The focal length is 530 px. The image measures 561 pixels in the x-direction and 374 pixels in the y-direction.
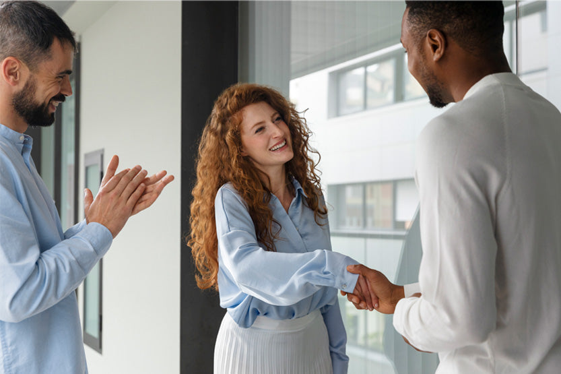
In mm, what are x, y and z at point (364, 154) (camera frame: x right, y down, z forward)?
(377, -145, 2359)

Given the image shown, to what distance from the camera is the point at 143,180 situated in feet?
5.16

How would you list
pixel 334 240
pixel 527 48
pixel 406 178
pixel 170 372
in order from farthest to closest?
pixel 170 372
pixel 334 240
pixel 406 178
pixel 527 48

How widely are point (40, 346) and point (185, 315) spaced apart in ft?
6.00

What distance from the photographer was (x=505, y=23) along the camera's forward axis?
1823 millimetres

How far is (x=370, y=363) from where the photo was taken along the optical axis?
2336 millimetres

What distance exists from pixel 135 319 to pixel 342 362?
7.96ft

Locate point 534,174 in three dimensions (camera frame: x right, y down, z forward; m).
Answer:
(0.46, -0.02, 0.95)

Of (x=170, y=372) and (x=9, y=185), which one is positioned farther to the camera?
(x=170, y=372)

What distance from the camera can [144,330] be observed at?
370 centimetres

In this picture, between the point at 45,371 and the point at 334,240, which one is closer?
the point at 45,371

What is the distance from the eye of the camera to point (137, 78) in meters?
3.91

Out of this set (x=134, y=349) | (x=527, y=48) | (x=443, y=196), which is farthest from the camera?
(x=134, y=349)

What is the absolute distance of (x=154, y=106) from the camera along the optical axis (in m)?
3.54

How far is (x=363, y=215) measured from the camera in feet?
7.76

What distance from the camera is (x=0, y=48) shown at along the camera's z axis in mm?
1380

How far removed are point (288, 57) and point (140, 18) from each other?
149 centimetres

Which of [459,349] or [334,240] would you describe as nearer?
[459,349]

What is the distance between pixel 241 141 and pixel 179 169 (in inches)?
51.6

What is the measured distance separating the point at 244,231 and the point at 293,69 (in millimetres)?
1472

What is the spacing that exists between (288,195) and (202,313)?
4.77ft

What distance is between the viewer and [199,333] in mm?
3125

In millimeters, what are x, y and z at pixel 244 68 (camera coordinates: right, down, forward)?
(-226, -736, 3268)
